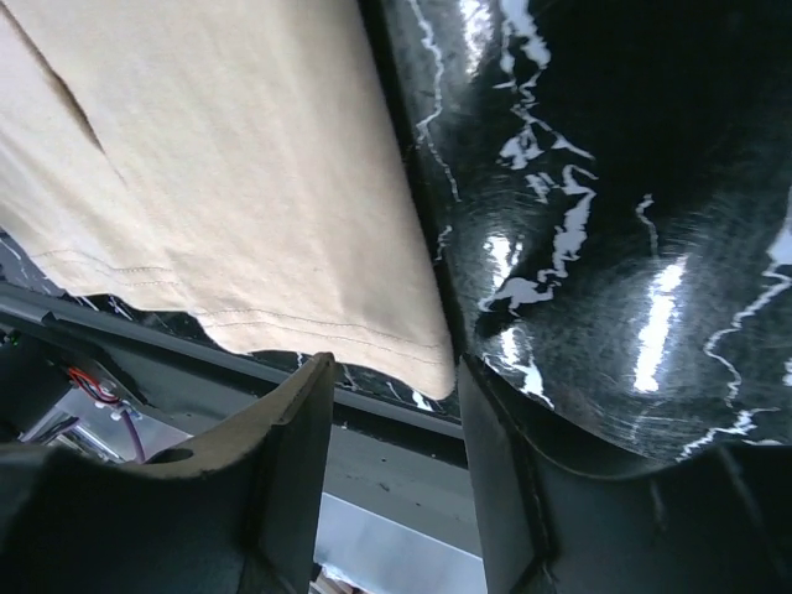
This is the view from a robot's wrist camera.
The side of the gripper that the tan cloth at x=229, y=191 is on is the left.
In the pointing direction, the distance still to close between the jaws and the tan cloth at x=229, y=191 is 0.036 metres.
